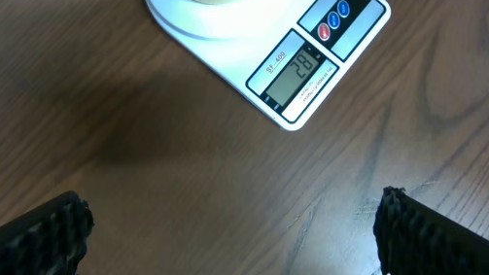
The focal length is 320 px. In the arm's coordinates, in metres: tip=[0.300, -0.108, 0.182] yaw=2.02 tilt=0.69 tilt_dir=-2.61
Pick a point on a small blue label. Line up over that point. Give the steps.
Small blue label: pixel (343, 6)
Going straight down, the gripper lands at: (246, 187)
Offset right in the picture ≈ 0.089 m
Offset up in the picture ≈ 0.160 m
Picture right, in the arm's axes = (cos(yaw), sin(yaw)) = (cos(2.02), sin(2.02)) = (-0.434, 0.901)
Picture up, in the arm's axes = (-sin(yaw), cos(yaw)) = (-0.901, -0.434)
Move = offset right × picture right + offset up × picture up = 0.089 × (-0.434, 0.901) + 0.160 × (-0.901, -0.434) = (-0.183, 0.011) m
Target = tip + move = (0.300, -0.108) + (-0.183, 0.011) = (0.117, -0.097) m
Length of the move = √((-0.183)² + 0.011²) = 0.183 m
Lined up before moving (within 0.02 m)? 0.183 ≥ 0.02, so no
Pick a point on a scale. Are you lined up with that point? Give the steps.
Scale: pixel (281, 41)
Going straight down, the gripper lands at: (246, 187)
Offset right in the picture ≈ 0.032 m
Offset up in the picture ≈ 0.126 m
Picture right, in the arm's axes = (cos(yaw), sin(yaw)) = (cos(2.02), sin(2.02)) = (-0.434, 0.901)
Picture up, in the arm's axes = (-sin(yaw), cos(yaw)) = (-0.901, -0.434)
Move = offset right × picture right + offset up × picture up = 0.032 × (-0.434, 0.901) + 0.126 × (-0.901, -0.434) = (-0.127, -0.026) m
Target = tip + move = (0.300, -0.108) + (-0.127, -0.026) = (0.173, -0.134) m
Length of the move = √((-0.127)² + (-0.026)²) = 0.130 m
Lined up (within 0.02 m)? 0.130 ≥ 0.02, so no
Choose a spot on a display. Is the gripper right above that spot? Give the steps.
Display: pixel (297, 71)
Going straight down, the gripper lands at: (246, 187)
Offset right in the picture ≈ 0.046 m
Offset up in the picture ≈ 0.099 m
Picture right, in the arm's axes = (cos(yaw), sin(yaw)) = (cos(2.02), sin(2.02)) = (-0.434, 0.901)
Picture up, in the arm's axes = (-sin(yaw), cos(yaw)) = (-0.901, -0.434)
Move = offset right × picture right + offset up × picture up = 0.046 × (-0.434, 0.901) + 0.099 × (-0.901, -0.434) = (-0.109, -0.002) m
Target = tip + move = (0.300, -0.108) + (-0.109, -0.002) = (0.191, -0.110) m
Length of the move = √((-0.109)² + (-0.002)²) = 0.109 m
Lined up (within 0.02 m)? 0.109 ≥ 0.02, so no
